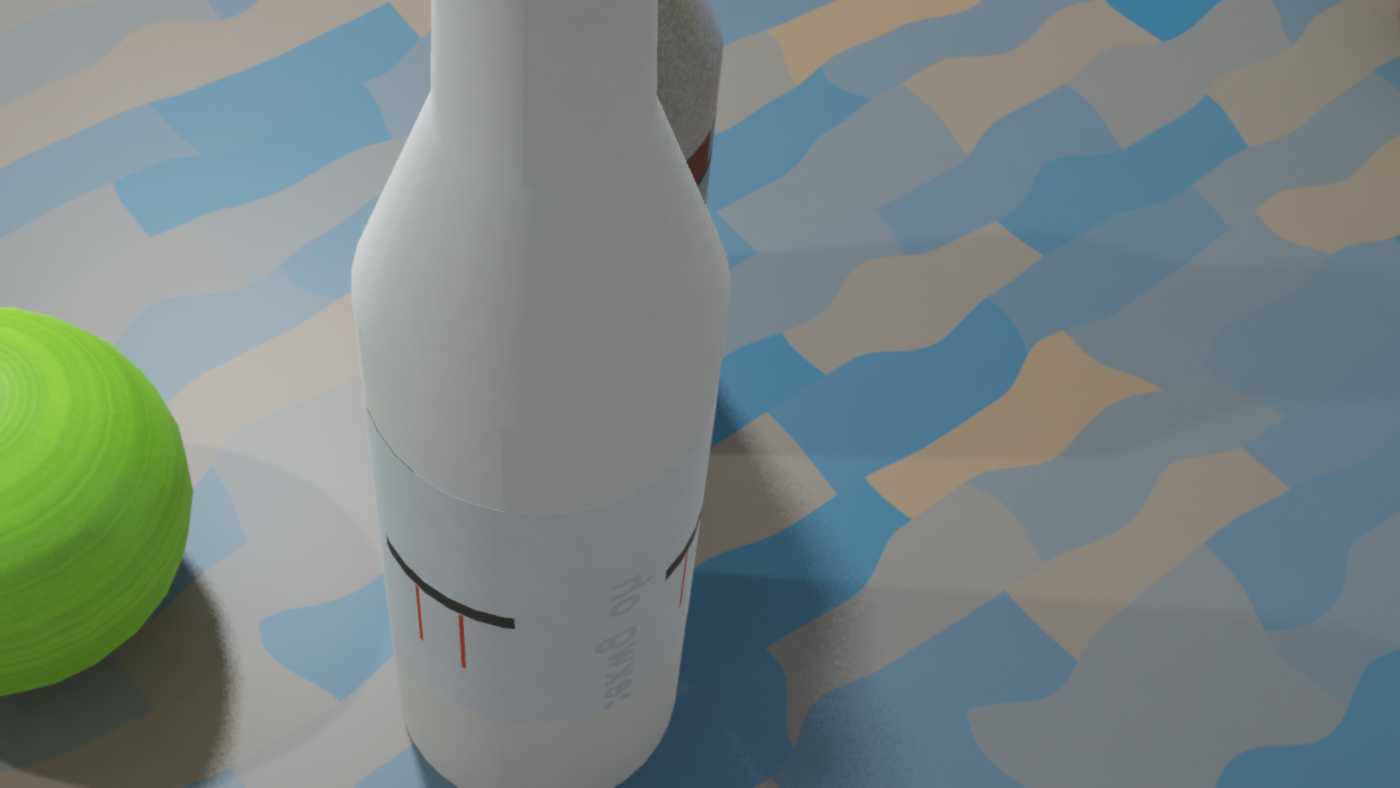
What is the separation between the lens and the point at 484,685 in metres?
0.357

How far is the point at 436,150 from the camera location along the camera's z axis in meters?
0.269

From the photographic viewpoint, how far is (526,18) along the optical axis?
0.241 meters

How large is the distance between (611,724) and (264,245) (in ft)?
0.565

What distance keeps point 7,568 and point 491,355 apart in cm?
13.0

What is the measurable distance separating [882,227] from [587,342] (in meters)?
0.232

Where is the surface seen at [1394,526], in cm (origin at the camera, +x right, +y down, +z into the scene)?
(16.5, 3.1, 45.6)

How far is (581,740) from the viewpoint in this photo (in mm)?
377

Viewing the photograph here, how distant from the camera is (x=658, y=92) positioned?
36.6cm

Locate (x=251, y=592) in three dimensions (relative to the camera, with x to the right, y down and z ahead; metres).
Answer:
(-0.099, 0.044, 0.424)

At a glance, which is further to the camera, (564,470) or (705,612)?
(705,612)

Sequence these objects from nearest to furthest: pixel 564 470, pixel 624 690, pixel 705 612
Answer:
pixel 564 470 → pixel 624 690 → pixel 705 612

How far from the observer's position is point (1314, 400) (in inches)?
18.77

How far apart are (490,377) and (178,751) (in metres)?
0.161

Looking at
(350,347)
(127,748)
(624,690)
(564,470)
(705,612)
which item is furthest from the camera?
(350,347)

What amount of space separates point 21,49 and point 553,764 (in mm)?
261

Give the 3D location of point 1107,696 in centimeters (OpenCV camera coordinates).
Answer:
(9.0, 6.7, 42.4)

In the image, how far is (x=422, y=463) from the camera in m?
0.305

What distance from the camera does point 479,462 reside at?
29.6cm

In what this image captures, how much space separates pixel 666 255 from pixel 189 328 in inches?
8.58

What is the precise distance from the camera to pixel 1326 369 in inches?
19.01

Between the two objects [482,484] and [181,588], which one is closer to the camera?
[482,484]

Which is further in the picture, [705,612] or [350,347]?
[350,347]
